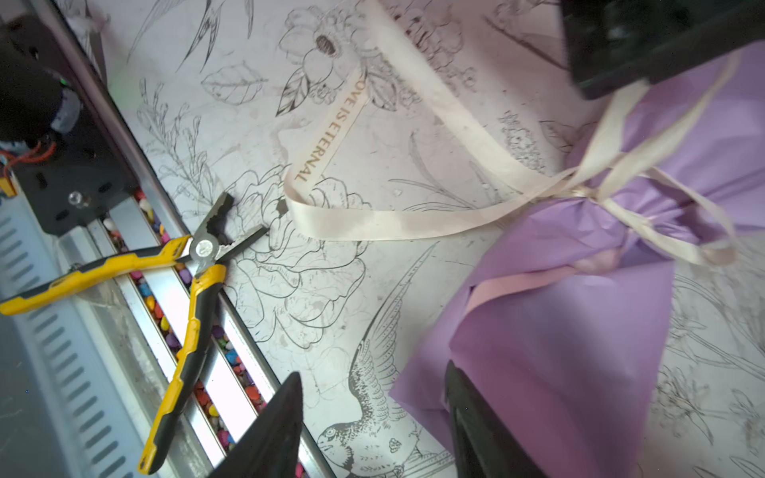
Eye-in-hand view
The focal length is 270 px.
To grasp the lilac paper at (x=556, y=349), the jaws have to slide right.
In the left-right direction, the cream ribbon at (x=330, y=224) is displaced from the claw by 0.03 metres left.
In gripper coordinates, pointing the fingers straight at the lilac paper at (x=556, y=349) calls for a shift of 0.11 metres right and 0.05 metres down.
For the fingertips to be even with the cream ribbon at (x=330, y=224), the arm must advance 0.14 metres.
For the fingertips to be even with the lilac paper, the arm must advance 0.05 metres.
